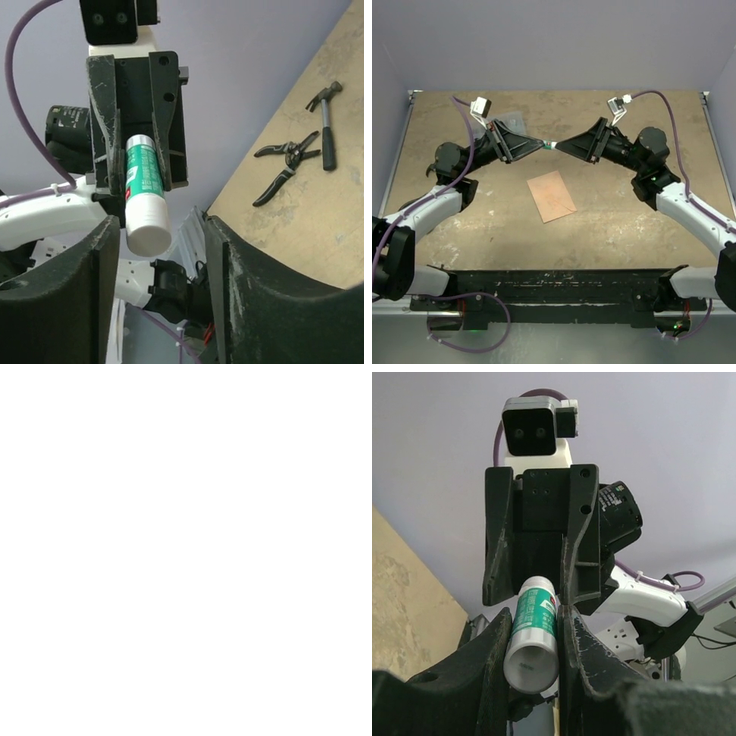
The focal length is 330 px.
Q1. Which one is farther, camera-wise: the hammer at (326, 129) or the spot at pixel (139, 163)?
A1. hammer at (326, 129)

Q2. How much distance separates the camera from the spot at pixel (60, 109)? (Unit: mm) Digits only.
A2. 330

Q3. Please identify which of the spot at pixel (145, 218) and the spot at pixel (185, 198) is nearest the camera.
A3. spot at pixel (145, 218)

Q4. What's the range from the camera to the spot at pixel (176, 113)? (Unit: mm) Digits only.
A4. 247

Q5. In terms of distance to the camera, which is greater: the spot at pixel (133, 161) or the spot at pixel (89, 329)?
A5. spot at pixel (133, 161)

Q6. Checking: how far is the hammer at (326, 129) from the spot at pixel (133, 161)? (Unit: mm) Digits only.
A6. 459

